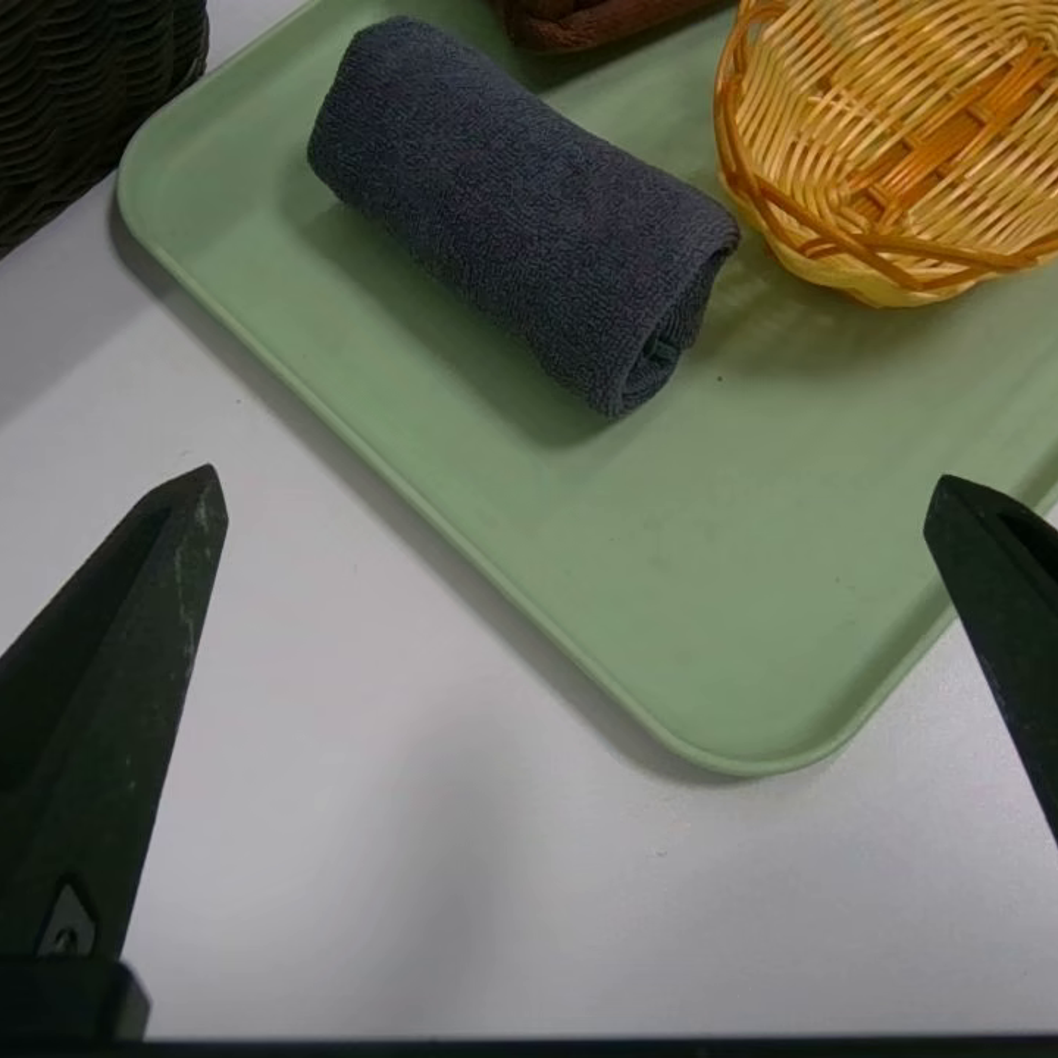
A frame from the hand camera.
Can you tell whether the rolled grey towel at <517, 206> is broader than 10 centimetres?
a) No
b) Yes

a)

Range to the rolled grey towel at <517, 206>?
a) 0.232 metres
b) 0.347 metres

a)

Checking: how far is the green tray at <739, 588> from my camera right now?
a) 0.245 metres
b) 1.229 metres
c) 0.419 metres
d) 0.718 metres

a)

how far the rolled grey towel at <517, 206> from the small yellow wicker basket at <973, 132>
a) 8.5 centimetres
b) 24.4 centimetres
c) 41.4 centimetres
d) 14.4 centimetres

d)

